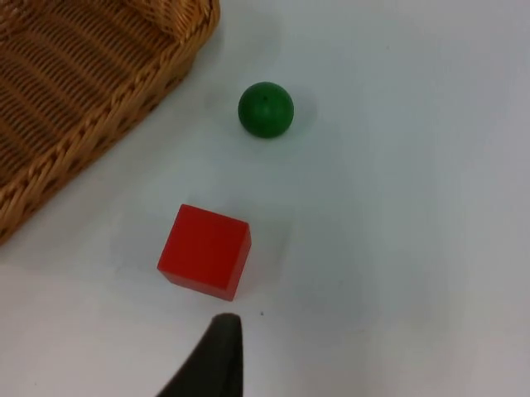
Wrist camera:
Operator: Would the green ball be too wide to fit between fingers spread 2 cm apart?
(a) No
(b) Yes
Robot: b
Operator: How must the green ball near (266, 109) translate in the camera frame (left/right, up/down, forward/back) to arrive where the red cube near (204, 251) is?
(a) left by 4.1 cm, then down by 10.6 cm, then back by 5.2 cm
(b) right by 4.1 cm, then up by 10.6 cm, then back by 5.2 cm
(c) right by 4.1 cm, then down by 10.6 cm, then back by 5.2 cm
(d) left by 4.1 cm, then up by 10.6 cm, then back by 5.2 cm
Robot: a
